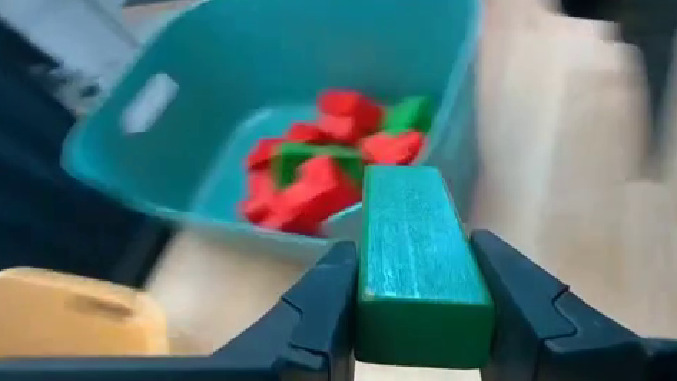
Depth of the green block near x=420, y=262 from the viewer? Tell me briefly.
Answer:
From the viewpoint of this photo, the green block near x=420, y=262 is 8.9 centimeters away.
Is it more than 59 centimeters from the camera to point x=229, y=162?
Answer:
No
Camera distance of point x=156, y=345? Tell me briefly.
Answer:
The depth of point x=156, y=345 is 21.1 centimeters.
does point x=411, y=338 sit closer to the lens than point x=106, y=32 does
Answer:
Yes
Point x=631, y=131 or point x=531, y=79, which one's closer? Tell me briefly.
Answer:
For point x=531, y=79 versus point x=631, y=131, closer to the camera is point x=631, y=131.
How far is point x=421, y=86 from me, looking through this camera? Tell me briefly.
Answer:
Measured from the camera, point x=421, y=86 is 36.4 centimeters away.
